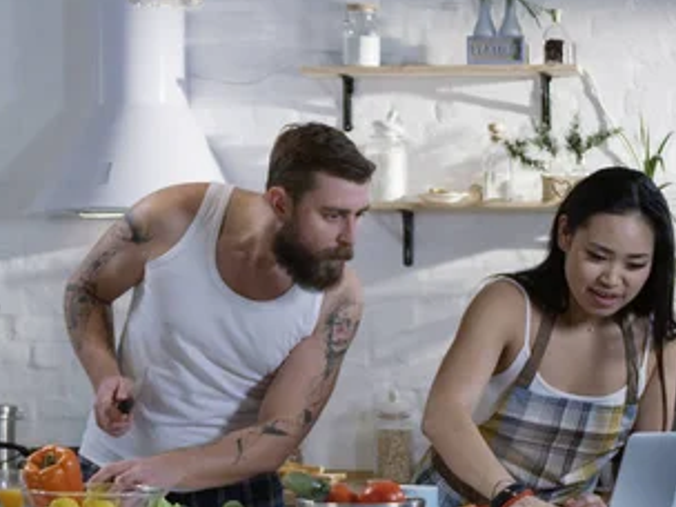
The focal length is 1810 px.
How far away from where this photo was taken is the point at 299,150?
371 centimetres

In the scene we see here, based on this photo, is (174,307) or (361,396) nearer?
(174,307)

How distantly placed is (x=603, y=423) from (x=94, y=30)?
2718mm

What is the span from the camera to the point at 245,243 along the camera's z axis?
391 centimetres

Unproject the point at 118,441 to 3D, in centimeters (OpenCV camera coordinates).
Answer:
(-49, 42, 401)

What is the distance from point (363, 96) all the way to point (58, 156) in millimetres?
1008

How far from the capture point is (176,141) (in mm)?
5569

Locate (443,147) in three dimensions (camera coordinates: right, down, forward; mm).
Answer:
(329, -329, 5687)

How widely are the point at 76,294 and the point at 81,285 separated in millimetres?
23

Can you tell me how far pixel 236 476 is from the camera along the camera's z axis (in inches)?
149

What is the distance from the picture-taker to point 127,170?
551 cm

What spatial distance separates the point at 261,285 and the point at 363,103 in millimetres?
1912

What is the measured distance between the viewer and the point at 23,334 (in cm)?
590

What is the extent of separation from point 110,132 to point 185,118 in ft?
0.80

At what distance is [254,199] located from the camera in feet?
13.1

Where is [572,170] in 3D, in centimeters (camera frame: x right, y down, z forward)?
(71, -25, 554)

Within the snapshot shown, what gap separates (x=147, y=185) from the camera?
18.0ft

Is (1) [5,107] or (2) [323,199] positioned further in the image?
(1) [5,107]

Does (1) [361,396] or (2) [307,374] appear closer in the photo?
(2) [307,374]

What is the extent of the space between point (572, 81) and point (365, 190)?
82.2 inches

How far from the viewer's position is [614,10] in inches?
222
